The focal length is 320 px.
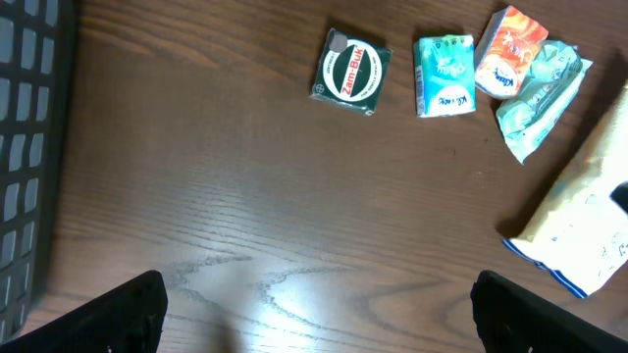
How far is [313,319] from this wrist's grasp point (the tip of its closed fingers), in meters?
0.283

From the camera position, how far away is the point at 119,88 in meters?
0.295

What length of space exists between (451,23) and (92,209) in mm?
404

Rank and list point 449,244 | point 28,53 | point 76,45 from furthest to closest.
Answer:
point 449,244, point 76,45, point 28,53

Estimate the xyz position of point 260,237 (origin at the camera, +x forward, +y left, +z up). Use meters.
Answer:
(0.330, 0.057, -0.063)

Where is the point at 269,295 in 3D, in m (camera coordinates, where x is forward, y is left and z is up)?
(0.340, 0.050, -0.127)

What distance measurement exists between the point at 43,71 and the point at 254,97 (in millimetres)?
169

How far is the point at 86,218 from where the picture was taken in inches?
12.09

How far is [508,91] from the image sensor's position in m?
0.316

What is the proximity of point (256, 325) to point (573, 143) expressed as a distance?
0.410m

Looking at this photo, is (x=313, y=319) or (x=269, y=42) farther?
(x=313, y=319)

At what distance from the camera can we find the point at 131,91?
0.973 ft

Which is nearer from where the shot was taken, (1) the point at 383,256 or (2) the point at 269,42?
(2) the point at 269,42

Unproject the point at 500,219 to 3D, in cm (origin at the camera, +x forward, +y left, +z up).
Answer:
(36.1, -21.1, -4.8)

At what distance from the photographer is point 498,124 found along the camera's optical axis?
32.6 cm

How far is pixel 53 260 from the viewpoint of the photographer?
309 mm

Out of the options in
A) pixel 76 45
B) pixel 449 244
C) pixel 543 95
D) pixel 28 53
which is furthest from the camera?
pixel 449 244

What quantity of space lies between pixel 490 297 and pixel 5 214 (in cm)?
32.5

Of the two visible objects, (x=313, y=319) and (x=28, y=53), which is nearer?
(x=28, y=53)

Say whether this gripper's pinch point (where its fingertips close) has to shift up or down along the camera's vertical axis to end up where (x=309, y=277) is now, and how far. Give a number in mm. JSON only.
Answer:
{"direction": "down", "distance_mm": 75}

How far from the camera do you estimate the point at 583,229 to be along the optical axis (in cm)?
35.4

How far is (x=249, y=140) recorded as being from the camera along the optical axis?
0.316 metres

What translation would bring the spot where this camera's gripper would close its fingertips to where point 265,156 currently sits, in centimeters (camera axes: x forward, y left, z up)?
(22.4, 5.0, 5.5)

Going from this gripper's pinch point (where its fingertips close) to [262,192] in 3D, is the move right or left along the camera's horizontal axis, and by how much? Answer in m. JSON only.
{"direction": "left", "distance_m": 0.053}

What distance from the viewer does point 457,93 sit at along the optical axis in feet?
0.992

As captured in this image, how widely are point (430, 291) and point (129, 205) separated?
0.335 metres

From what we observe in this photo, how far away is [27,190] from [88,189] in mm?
47
